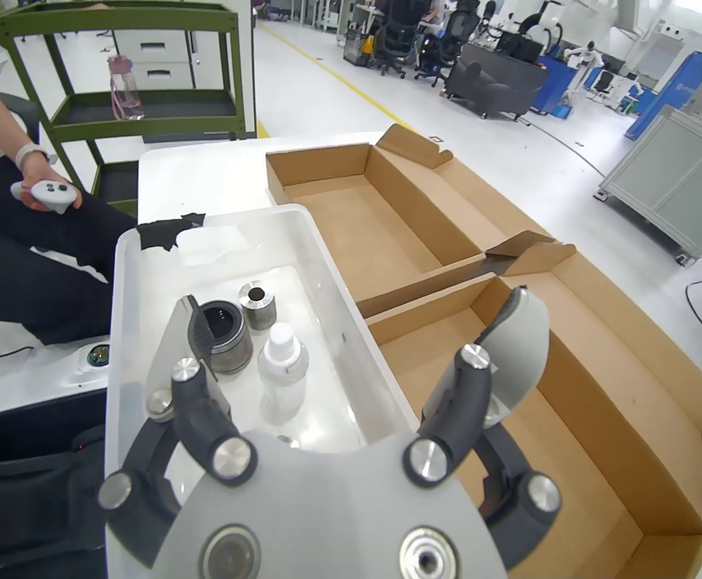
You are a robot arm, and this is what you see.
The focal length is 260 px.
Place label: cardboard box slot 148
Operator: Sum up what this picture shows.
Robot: A robot gripper with open fingers reaches over a white bin holding a bottle and metal parts, beside two empty cardboard boxes in a bright workspace.
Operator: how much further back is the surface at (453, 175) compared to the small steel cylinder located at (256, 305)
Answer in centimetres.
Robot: ~32.1 cm.
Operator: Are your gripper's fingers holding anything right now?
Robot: No, they're empty.
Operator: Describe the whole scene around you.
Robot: Your gripper is above a white plastic bin that holds a white-capped bottle and two metal cylindrical parts, with two open cardboard boxes to the right. On the left, a seated person holds a white controller near a green shelf cart with a pink bottle on it. Behind is a bright workspace with a pale floor, office chairs and equipment.
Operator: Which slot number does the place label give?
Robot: Slot 148
